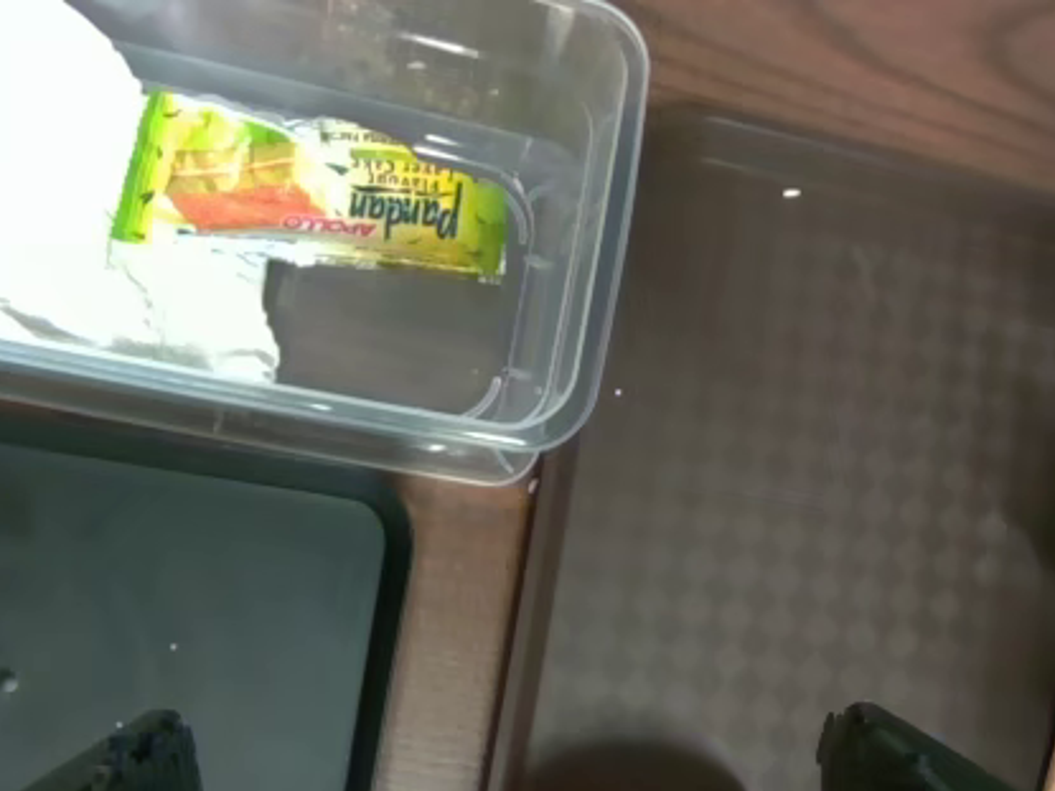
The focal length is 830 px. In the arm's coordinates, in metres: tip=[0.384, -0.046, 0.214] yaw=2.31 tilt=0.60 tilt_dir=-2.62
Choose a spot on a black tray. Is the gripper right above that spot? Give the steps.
Black tray: pixel (830, 497)
Where the gripper would land: (415, 621)
Offset right in the picture: about 0.167 m
Offset up in the picture: about 0.049 m
Picture right, in the arm's axes = (cos(yaw), sin(yaw)) = (cos(2.31), sin(2.31)) = (-0.674, 0.739)
Picture up, in the arm's axes = (-sin(yaw), cos(yaw)) = (-0.739, -0.674)
Move = offset right * picture right + offset up * picture up = 0.167 * (-0.674, 0.739) + 0.049 * (-0.739, -0.674) = (-0.149, 0.090) m
New position = tip + move = (0.384, -0.046) + (-0.149, 0.090) = (0.235, 0.044) m
Distance to move = sqrt((-0.149)^2 + 0.090^2) = 0.174 m
Lined up (within 0.02 m)? 0.174 >= 0.02, so no
